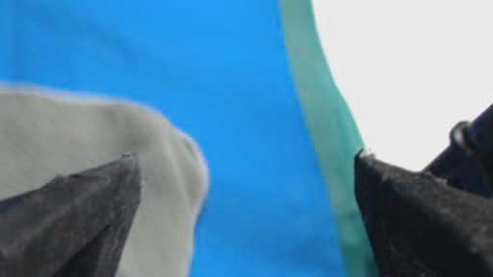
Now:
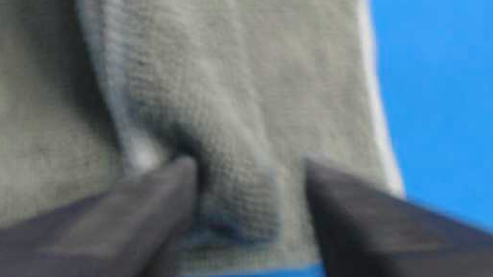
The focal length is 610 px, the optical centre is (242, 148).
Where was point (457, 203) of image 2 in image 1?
out of view
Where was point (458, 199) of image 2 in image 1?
out of view
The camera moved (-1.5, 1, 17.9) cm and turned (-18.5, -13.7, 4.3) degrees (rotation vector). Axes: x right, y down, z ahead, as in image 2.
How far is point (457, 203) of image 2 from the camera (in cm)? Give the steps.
In image 1: out of view, so can't triangulate
Estimated depth ~ 21.7 cm
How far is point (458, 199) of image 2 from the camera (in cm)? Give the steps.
In image 1: out of view, so can't triangulate
Estimated depth ~ 21.7 cm
